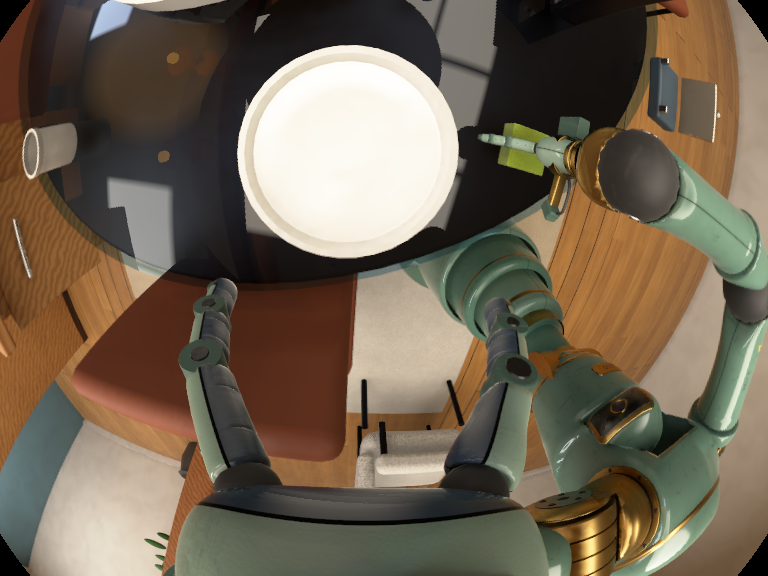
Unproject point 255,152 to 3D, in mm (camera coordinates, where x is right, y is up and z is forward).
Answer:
(-139, 147, 251)

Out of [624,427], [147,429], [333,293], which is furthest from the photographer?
[147,429]

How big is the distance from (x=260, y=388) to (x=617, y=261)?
1879 mm

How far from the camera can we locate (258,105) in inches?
8.56

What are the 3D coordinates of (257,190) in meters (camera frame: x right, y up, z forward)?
(-0.139, 0.107, 0.268)

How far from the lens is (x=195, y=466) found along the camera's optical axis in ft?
4.93

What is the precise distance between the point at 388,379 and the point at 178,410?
140.9 cm

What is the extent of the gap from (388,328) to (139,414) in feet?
3.89

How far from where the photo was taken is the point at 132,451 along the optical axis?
2.21m

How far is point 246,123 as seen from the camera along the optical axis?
226mm

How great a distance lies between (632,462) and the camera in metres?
0.15

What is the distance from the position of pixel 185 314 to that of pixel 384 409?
1585 millimetres

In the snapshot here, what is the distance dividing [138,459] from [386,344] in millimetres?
4065

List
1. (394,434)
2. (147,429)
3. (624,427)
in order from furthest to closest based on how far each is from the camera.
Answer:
1. (147,429)
2. (394,434)
3. (624,427)

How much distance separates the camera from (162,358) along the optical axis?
26.7 cm

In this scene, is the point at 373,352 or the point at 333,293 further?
the point at 373,352

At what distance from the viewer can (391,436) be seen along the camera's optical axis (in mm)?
1216

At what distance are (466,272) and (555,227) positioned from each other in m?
0.87

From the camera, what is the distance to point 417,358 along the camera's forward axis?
147.0 centimetres

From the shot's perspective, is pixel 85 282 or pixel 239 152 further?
pixel 85 282

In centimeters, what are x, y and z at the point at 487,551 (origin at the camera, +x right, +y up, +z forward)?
(1.2, -3.1, 2.0)

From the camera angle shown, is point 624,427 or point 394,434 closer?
point 624,427

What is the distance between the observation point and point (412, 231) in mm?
303
